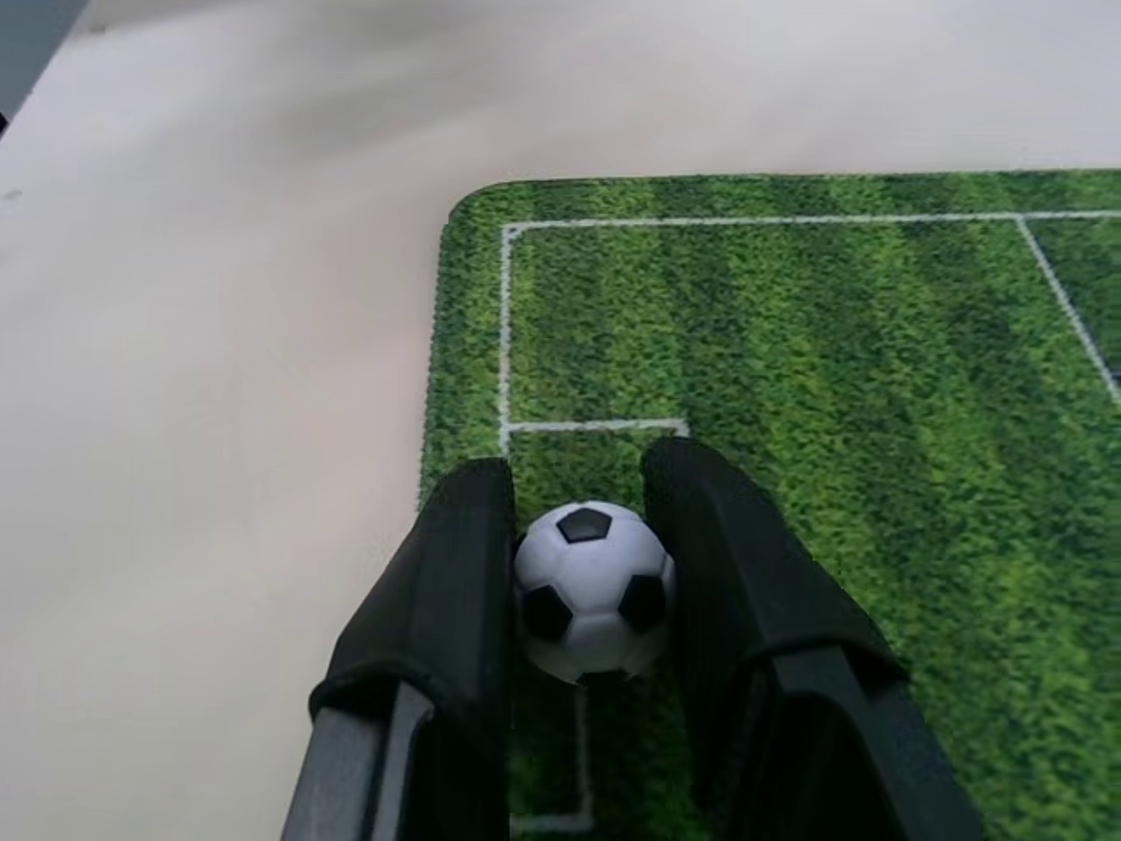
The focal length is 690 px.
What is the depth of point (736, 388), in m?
0.115
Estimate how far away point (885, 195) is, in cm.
14.2
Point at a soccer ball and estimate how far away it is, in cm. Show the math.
Location: (592, 570)
Opposite edges: (585, 503), (606, 672)
Size in the image = sqrt((606 - 585)^2 + (672 - 503)^2) = 170 px
Real size: about 1.9 cm
Distance from the camera = focal length * real size / size in the image = 690 * 1.9 / 170 = 7.7 cm
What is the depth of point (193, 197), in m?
0.152
